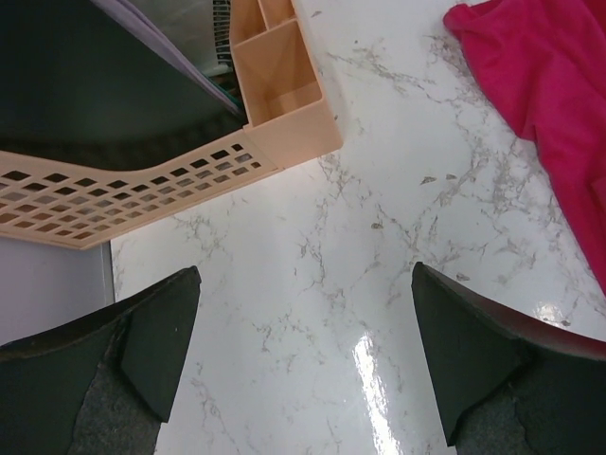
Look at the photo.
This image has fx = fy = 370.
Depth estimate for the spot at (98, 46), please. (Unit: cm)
18.2
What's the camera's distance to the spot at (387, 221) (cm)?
34.1
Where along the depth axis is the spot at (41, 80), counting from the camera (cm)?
19.7
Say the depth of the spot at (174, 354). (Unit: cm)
12.1
